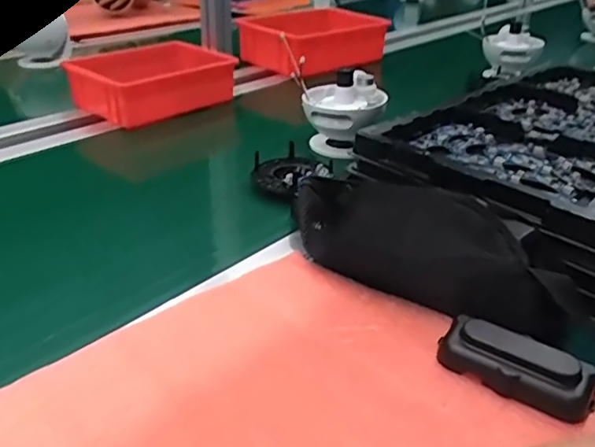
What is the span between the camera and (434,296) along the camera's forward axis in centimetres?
48.2

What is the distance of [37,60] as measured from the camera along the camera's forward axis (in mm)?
1159

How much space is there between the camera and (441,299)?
47.8 centimetres

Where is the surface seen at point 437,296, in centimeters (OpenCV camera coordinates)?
(11.8, 6.1, 48.0)

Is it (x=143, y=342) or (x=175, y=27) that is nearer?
(x=143, y=342)

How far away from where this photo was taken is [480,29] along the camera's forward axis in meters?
1.141

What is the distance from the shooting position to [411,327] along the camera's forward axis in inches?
18.38

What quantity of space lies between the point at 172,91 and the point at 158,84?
0.033m

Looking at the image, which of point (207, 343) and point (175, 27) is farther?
point (175, 27)

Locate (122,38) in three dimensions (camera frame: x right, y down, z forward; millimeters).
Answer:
(-479, -505, 1557)

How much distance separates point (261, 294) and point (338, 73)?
39.7 centimetres

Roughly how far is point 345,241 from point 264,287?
3.42 inches

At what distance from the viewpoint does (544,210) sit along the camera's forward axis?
19.83 inches

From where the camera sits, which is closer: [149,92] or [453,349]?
[453,349]

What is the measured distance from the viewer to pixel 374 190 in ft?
1.704

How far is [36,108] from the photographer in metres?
1.244

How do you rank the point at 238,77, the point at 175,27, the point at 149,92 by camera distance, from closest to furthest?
the point at 149,92, the point at 238,77, the point at 175,27

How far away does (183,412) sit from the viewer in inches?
14.96

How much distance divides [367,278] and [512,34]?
33.87 inches

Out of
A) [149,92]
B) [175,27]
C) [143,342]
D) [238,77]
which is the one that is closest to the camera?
[143,342]

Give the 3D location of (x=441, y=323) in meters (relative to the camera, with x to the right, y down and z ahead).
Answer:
(0.118, 0.082, 0.466)

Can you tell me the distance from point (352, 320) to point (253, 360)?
0.094 m

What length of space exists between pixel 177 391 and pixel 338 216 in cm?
24.5
